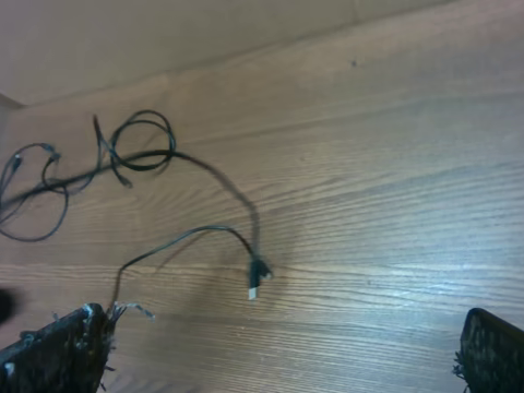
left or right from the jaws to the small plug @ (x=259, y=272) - Left
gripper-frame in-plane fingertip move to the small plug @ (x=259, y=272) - 4.8 cm left, 23.3 cm down
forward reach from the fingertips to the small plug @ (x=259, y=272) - 33.4 cm
